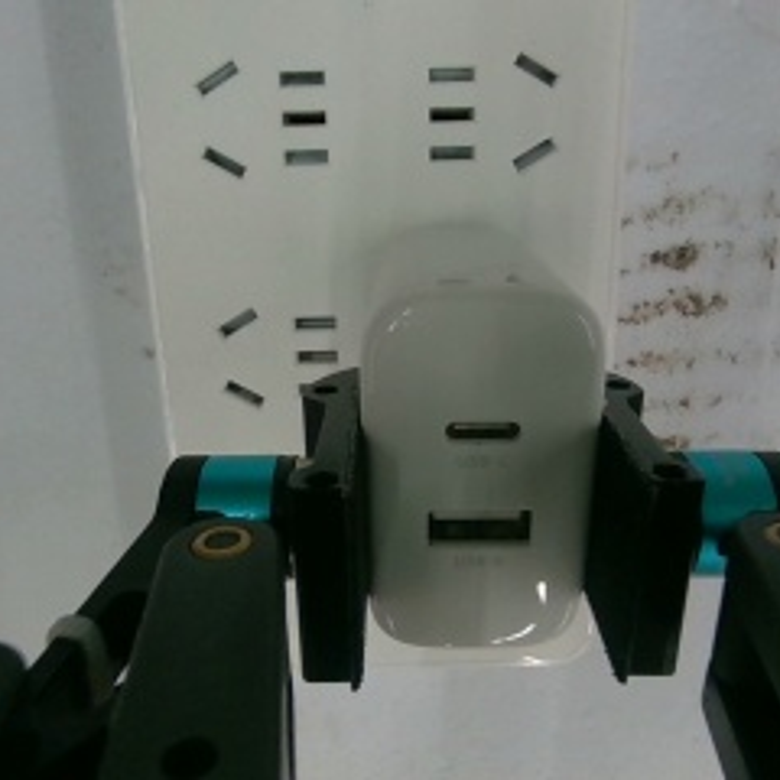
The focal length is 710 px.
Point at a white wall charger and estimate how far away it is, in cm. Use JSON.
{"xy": [482, 372], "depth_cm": 8.8}
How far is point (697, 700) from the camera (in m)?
0.190
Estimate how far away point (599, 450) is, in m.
0.093
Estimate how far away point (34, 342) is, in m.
0.162
